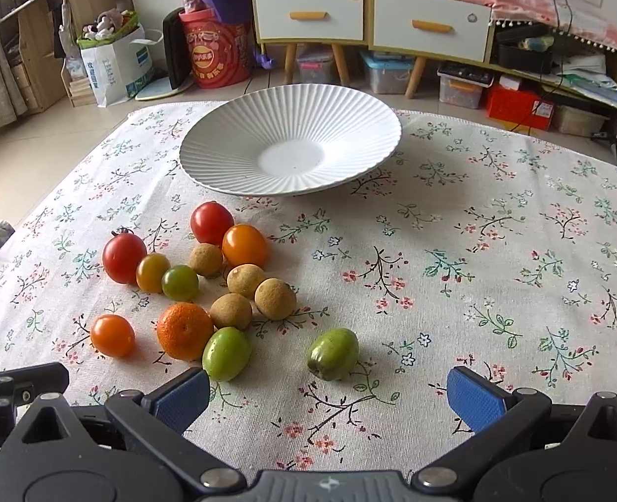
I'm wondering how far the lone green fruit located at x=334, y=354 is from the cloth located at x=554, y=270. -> 19.1 cm
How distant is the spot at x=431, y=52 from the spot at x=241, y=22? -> 67.9 cm
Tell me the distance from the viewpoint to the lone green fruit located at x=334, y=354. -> 20.0 cm
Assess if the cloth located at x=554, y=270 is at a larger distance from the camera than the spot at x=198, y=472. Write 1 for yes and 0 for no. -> 1
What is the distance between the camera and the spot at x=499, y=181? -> 33.1 cm
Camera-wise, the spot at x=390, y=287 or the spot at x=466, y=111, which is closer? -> the spot at x=390, y=287
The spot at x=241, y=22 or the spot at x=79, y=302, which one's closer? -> the spot at x=79, y=302
